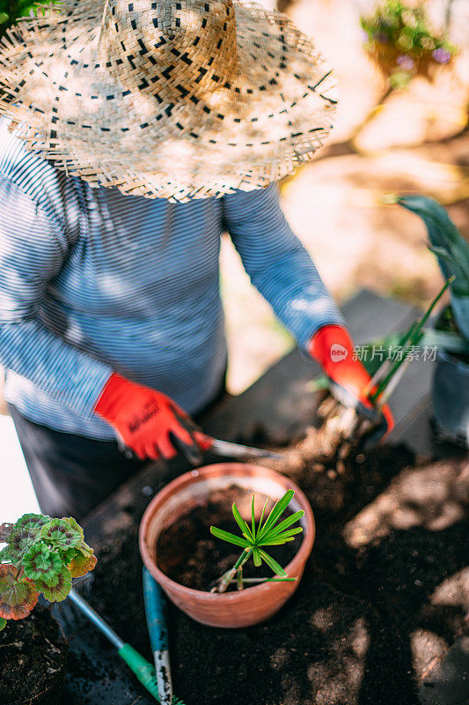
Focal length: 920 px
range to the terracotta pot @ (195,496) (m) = 1.145
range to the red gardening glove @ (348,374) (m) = 1.270
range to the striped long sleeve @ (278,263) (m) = 1.354
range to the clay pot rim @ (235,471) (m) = 1.143
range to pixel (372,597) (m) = 1.102
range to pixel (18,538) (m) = 0.955
